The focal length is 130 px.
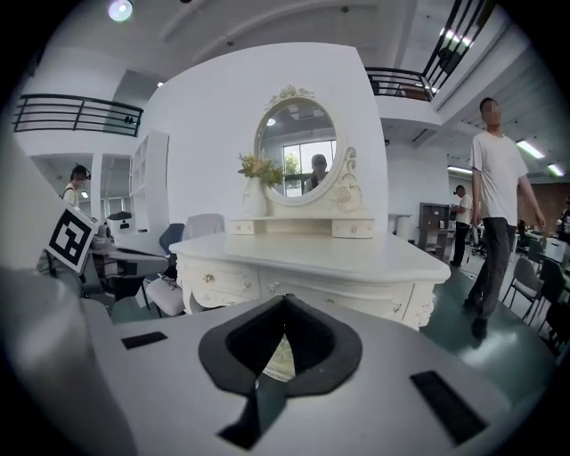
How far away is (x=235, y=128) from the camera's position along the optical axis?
29.17 inches

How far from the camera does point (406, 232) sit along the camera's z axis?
8.741 feet

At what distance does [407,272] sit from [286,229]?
552mm

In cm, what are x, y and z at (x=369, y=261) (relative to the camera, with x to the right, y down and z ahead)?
(19.8, 7.5, 28.6)

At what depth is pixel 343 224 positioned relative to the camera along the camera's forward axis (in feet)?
1.667

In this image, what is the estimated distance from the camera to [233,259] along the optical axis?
36.3cm

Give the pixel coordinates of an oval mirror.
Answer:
(298,150)

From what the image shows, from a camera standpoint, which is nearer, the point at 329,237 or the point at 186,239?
the point at 329,237

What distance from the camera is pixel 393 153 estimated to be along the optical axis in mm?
2530

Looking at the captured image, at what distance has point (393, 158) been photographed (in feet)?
8.403

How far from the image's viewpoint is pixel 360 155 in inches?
21.57

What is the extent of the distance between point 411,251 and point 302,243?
0.347 meters

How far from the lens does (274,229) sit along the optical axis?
723 millimetres

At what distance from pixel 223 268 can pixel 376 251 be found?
1.529 ft

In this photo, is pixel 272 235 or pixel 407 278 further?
pixel 272 235

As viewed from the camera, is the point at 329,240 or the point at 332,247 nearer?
the point at 332,247

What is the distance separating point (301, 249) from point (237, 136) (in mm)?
830

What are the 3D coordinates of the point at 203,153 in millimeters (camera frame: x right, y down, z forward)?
(-652, -605, 894)
